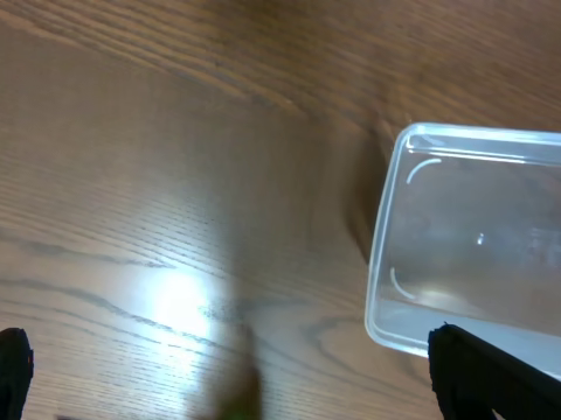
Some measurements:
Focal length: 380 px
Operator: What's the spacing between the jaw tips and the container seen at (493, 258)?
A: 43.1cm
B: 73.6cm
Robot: A: 43.1cm
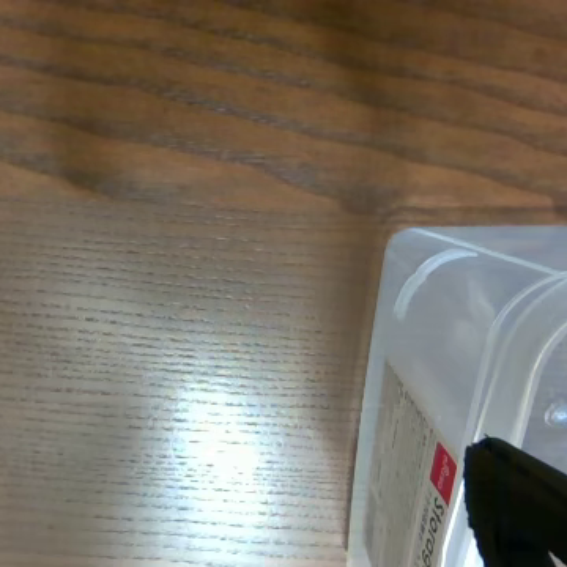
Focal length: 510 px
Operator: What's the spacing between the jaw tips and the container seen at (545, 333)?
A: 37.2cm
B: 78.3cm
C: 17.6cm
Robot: C: 17.6cm
